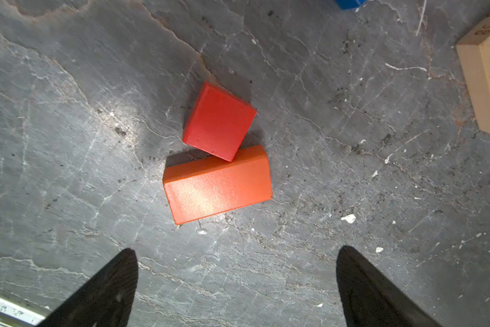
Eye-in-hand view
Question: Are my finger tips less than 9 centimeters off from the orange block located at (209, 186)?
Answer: yep

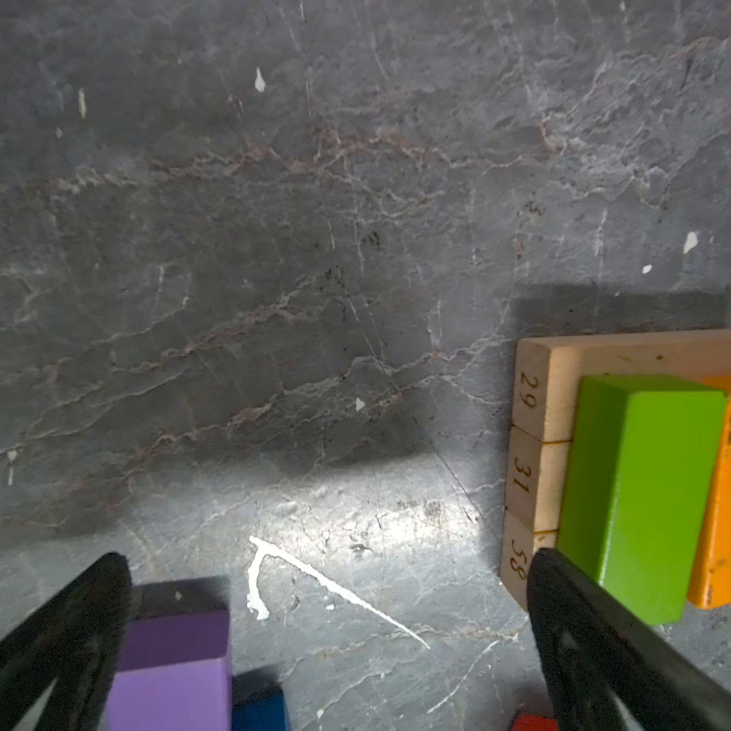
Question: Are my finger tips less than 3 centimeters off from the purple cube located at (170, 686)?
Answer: nope

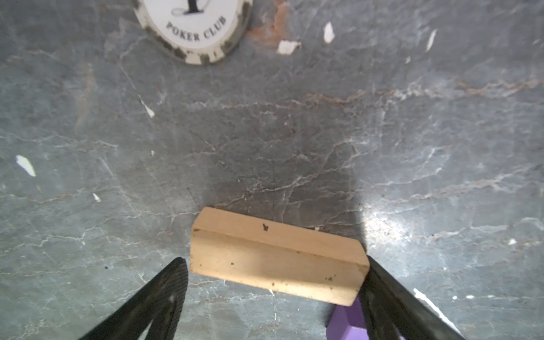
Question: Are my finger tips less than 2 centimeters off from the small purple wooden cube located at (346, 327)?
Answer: nope

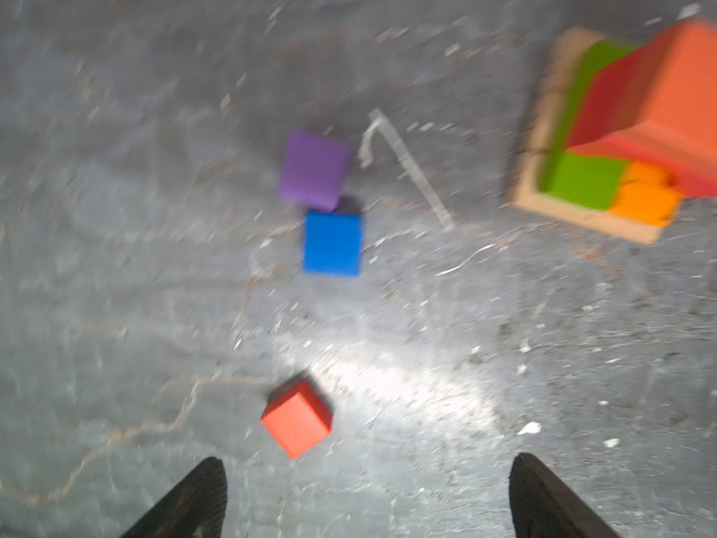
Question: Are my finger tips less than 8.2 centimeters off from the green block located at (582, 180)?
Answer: nope

